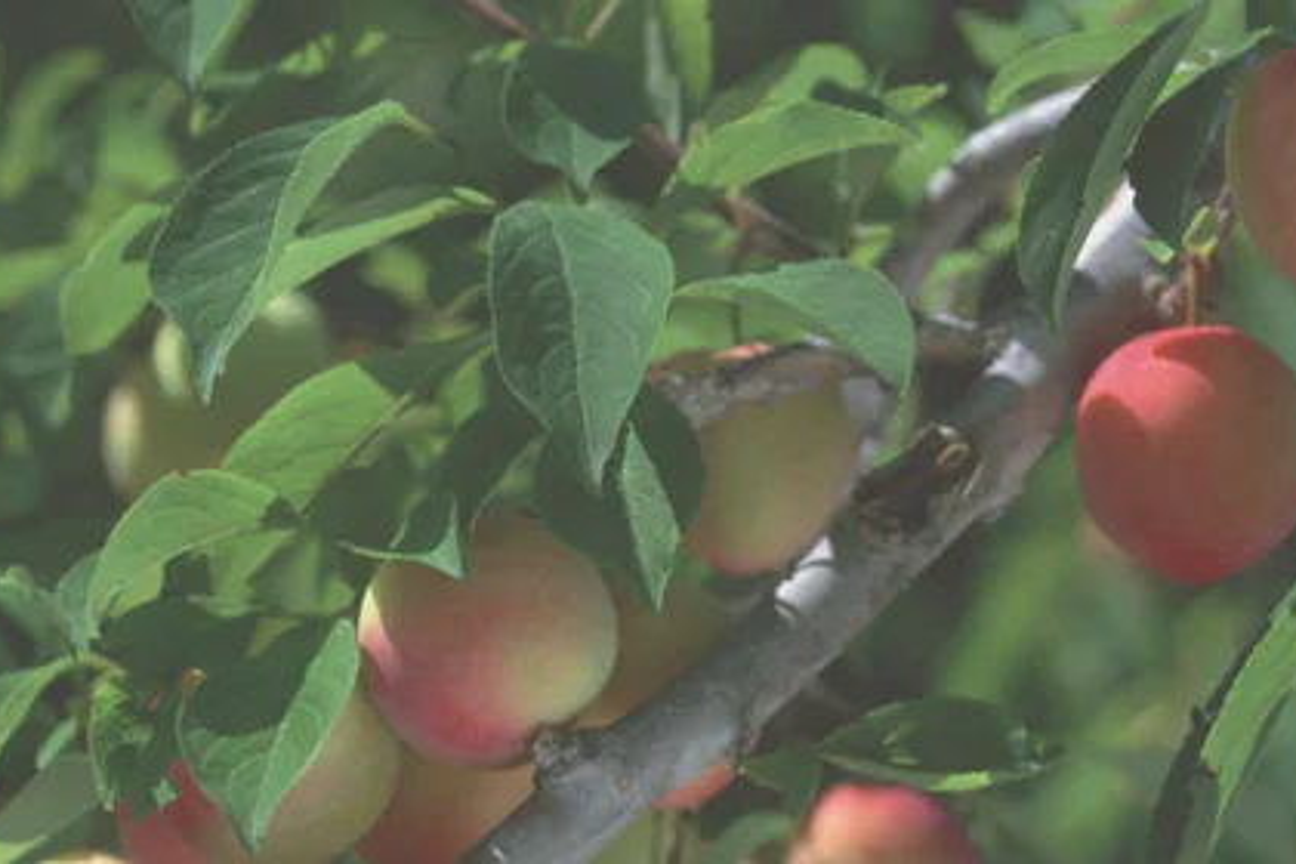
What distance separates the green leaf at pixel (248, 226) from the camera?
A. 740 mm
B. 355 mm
A
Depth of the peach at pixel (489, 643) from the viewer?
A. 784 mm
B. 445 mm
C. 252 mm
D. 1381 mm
A
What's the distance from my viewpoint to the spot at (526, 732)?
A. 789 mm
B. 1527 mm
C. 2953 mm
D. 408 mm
A
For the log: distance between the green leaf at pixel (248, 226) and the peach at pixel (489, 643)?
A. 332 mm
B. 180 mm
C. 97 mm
C
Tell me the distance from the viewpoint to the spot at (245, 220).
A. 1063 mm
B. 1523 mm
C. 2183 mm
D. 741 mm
D
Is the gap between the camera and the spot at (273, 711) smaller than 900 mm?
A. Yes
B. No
A
